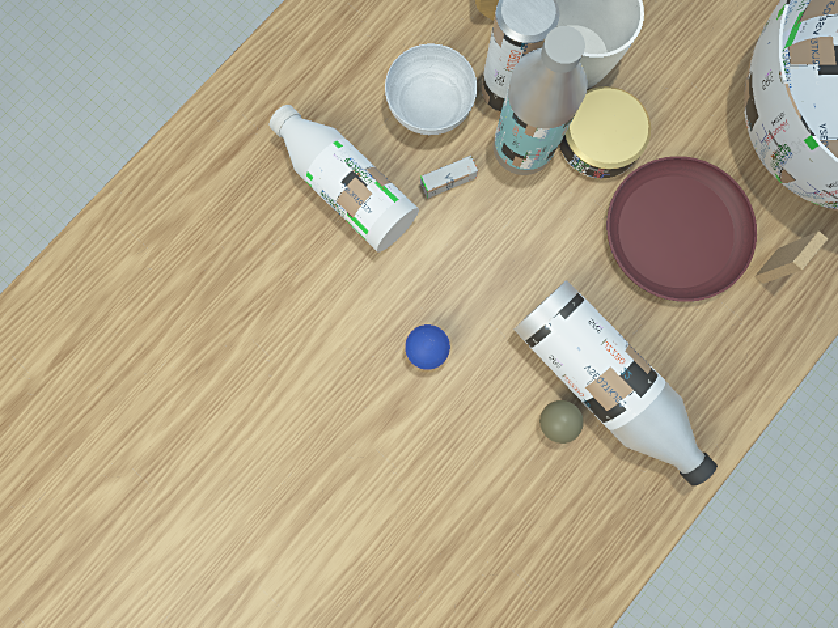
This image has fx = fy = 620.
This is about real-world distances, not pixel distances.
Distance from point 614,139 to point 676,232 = 112 millimeters
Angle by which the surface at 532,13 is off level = 0 deg
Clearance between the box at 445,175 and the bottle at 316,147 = 21 millimeters
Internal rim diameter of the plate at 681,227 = 142 millimeters
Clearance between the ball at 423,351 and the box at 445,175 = 131 millimeters
